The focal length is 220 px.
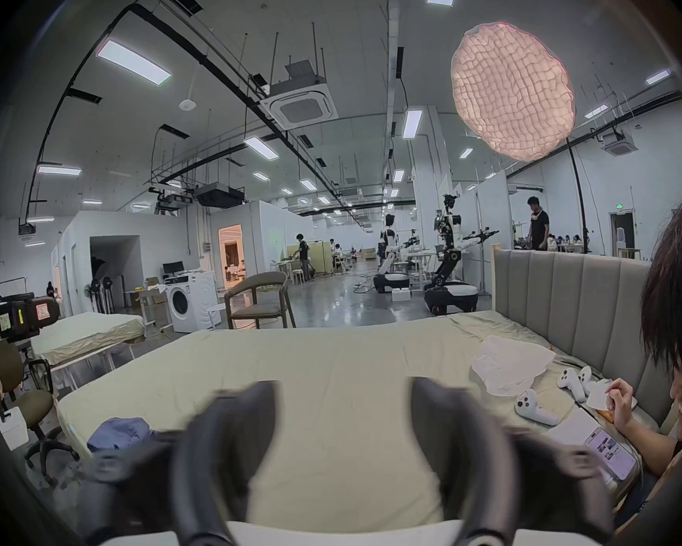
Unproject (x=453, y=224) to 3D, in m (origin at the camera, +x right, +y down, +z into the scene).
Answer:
(1.358, -0.606, 2.468)

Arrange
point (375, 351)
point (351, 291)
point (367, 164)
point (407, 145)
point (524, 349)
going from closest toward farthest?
point (524, 349) → point (375, 351) → point (351, 291) → point (407, 145) → point (367, 164)

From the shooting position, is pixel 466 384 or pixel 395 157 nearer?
pixel 466 384

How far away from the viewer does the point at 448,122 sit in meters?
5.728

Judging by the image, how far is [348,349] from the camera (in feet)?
3.031

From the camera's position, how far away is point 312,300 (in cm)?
473.8

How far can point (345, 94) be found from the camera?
4.838m

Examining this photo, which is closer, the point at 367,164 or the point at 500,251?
the point at 500,251

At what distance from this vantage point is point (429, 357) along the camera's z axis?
0.750 metres

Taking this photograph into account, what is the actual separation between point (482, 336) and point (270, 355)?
37.04 inches

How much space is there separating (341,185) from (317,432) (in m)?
9.833

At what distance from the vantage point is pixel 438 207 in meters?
5.824

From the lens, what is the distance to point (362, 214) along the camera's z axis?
8466 mm

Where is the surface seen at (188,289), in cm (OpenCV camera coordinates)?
(-213.8, 21.4, 266.6)

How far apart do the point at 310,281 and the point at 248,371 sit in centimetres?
663.7

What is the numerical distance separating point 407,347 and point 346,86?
6.274m

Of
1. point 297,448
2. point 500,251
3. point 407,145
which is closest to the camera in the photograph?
point 297,448

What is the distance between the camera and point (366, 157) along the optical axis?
26.665 ft

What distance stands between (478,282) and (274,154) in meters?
5.196

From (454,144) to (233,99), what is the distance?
730.2cm

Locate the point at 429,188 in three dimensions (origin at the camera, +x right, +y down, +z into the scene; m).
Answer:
(2.538, -2.470, 5.872)

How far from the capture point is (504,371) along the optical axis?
0.482m

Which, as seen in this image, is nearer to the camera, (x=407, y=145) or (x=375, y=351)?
(x=375, y=351)
